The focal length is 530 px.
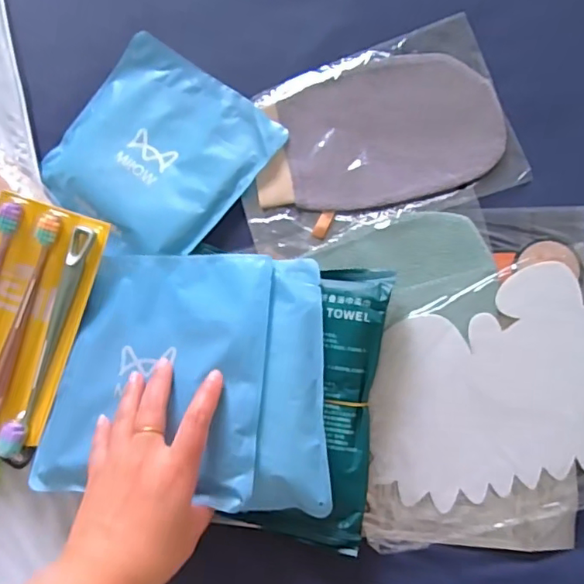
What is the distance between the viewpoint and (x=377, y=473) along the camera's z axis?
40.6 cm

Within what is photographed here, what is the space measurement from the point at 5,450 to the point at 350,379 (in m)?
0.27

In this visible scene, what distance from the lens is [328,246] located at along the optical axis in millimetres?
431

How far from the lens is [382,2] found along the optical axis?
449mm

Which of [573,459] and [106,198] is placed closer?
[573,459]

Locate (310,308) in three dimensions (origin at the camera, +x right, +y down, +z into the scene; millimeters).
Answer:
(14, 12, 391)

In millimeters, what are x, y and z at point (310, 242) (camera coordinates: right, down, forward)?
(15, -40, 435)

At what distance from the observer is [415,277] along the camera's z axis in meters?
0.42

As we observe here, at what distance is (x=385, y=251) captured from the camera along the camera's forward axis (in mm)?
423

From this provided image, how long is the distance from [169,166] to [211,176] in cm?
4.1

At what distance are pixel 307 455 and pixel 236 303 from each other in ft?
0.40

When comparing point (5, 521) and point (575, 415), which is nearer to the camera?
point (575, 415)

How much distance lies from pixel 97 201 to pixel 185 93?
123mm

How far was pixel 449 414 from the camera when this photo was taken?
15.84 inches

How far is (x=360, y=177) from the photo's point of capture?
43.5 centimetres

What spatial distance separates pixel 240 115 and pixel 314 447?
279 millimetres

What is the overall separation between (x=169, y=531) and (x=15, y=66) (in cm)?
43.0

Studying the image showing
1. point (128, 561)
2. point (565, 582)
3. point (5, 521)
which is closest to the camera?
point (128, 561)

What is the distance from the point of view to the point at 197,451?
13.46 inches

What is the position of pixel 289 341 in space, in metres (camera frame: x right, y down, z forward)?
(-0.002, 0.036, 0.388)

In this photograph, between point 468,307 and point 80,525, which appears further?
point 468,307

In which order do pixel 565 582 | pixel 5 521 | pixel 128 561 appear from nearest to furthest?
pixel 128 561 < pixel 565 582 < pixel 5 521

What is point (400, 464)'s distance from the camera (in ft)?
1.32
